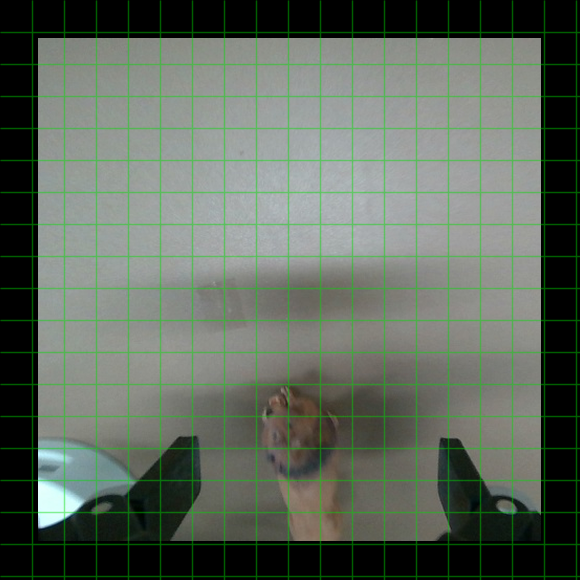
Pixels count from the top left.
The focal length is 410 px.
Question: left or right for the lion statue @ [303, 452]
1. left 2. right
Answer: 1

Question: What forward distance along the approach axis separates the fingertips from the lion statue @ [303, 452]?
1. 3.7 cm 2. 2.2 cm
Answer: 1

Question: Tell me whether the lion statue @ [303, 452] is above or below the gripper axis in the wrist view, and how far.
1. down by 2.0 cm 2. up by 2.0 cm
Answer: 1

